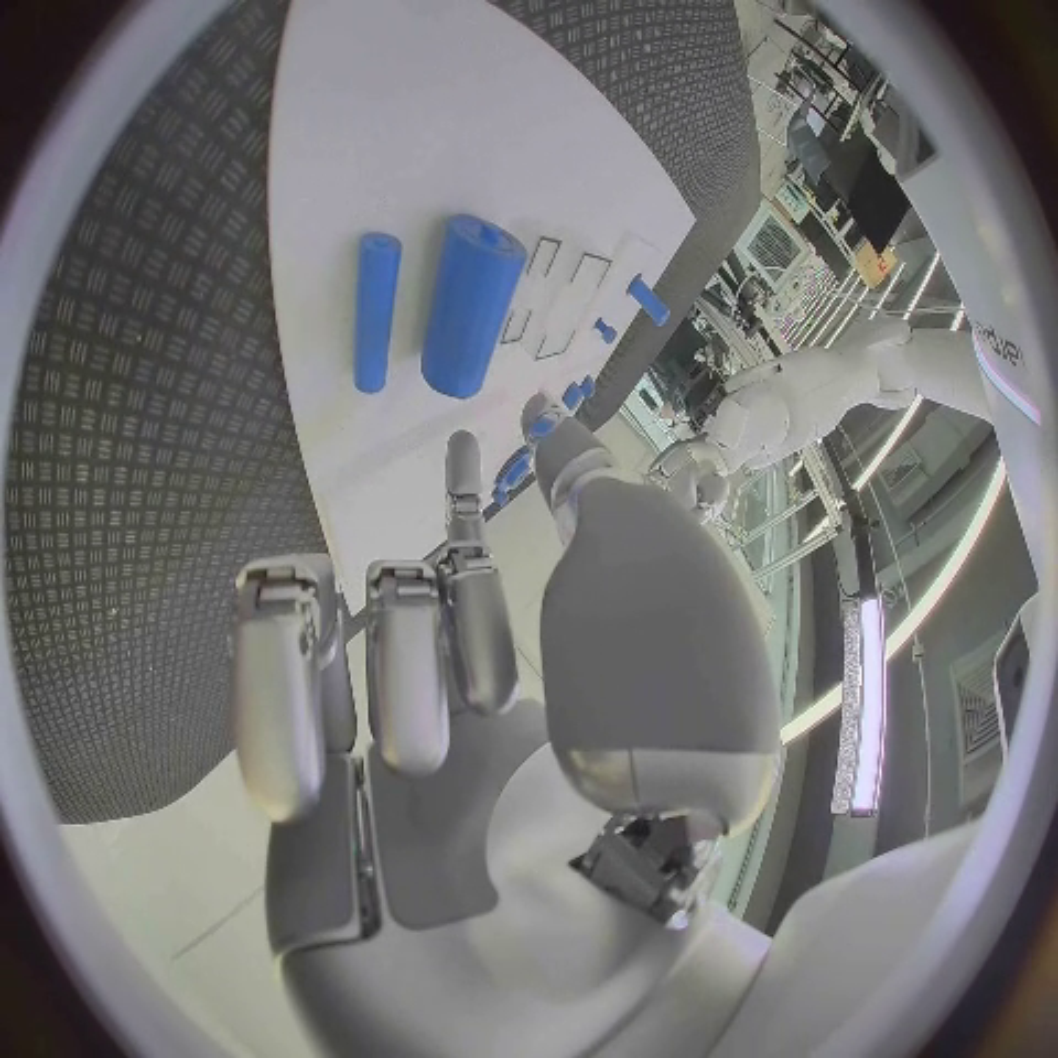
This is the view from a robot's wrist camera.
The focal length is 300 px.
Query: Depth to the cylinder @ (479, 270), please.
Result: 94 millimeters
